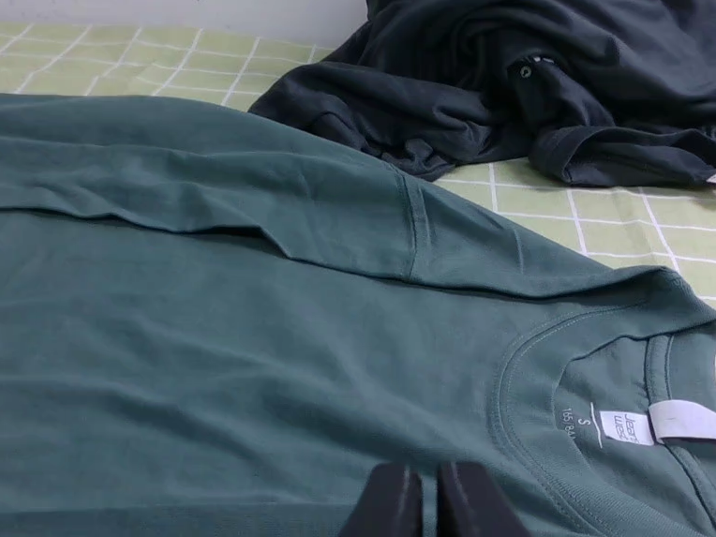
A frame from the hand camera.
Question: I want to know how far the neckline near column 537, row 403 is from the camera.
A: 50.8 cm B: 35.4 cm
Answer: B

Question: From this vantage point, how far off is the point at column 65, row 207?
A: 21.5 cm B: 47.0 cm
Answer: B

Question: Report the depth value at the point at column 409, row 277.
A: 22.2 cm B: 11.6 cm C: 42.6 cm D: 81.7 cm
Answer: C

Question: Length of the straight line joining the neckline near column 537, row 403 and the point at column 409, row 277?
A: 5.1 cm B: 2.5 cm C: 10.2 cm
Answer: C

